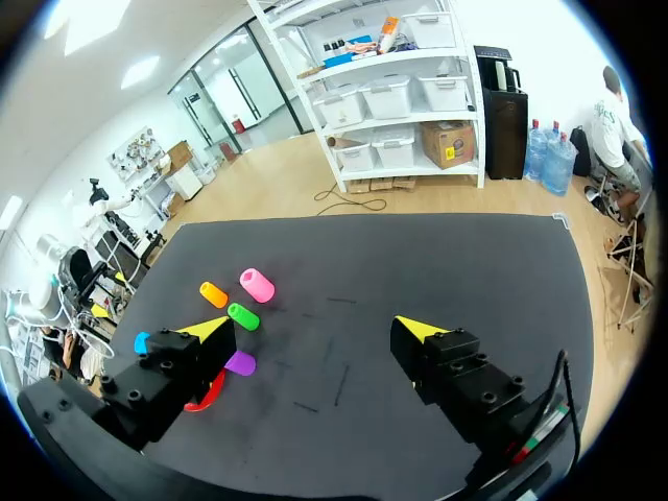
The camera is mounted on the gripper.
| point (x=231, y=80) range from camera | 2857 mm. |
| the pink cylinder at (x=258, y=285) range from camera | 345 mm. |
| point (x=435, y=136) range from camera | 1129 mm. |
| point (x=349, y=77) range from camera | 1335 mm. |
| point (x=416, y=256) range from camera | 312 mm. |
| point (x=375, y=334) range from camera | 261 mm. |
